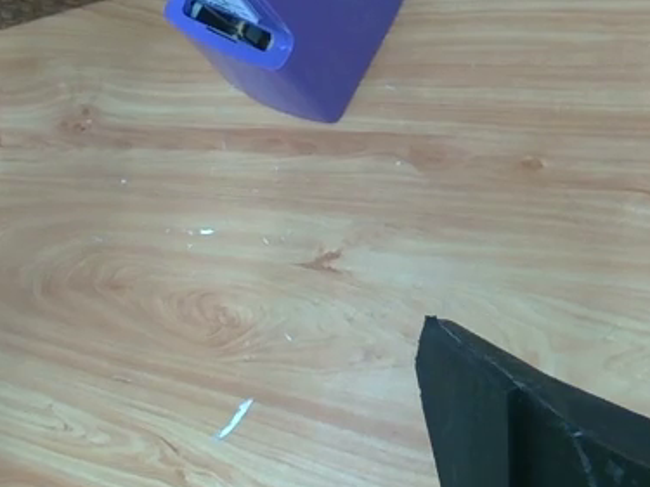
**Question:** How far away from the viewer does the spot at (175, 266) sit in cm?
**Answer:** 42.8

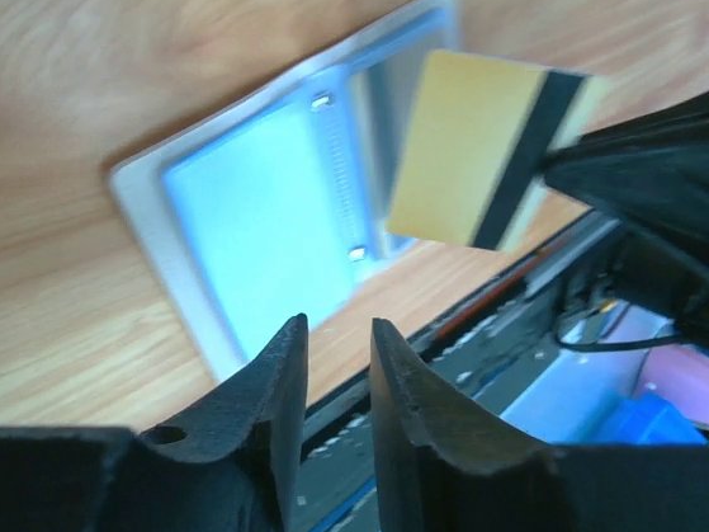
**Question:** How far away from the viewer does the spot at (113, 409) sit in cm?
**Answer:** 18.8

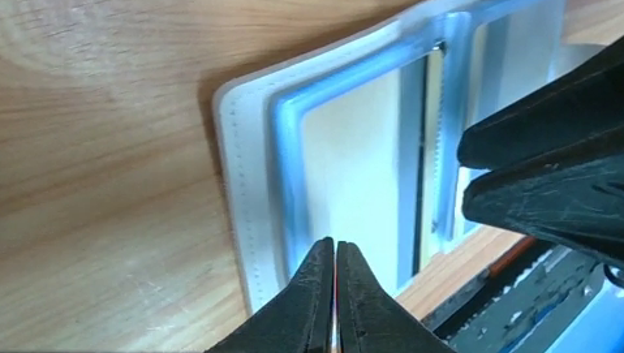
**Question:** How far away from the viewer does the spot at (162, 284) sit in cm?
**Answer:** 14.0

